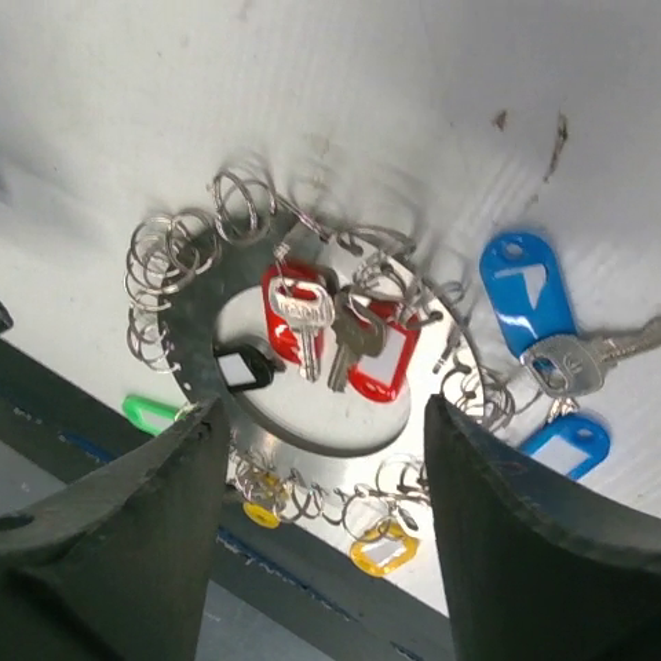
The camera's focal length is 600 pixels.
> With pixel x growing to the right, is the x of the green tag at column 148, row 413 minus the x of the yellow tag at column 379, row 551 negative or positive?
negative
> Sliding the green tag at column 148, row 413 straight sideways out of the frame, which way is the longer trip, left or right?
right
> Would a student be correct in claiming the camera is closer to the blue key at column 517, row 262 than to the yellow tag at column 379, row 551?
yes
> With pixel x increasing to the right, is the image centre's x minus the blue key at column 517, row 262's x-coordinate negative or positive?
negative
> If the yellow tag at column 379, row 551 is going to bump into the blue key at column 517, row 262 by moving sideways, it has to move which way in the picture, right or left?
right
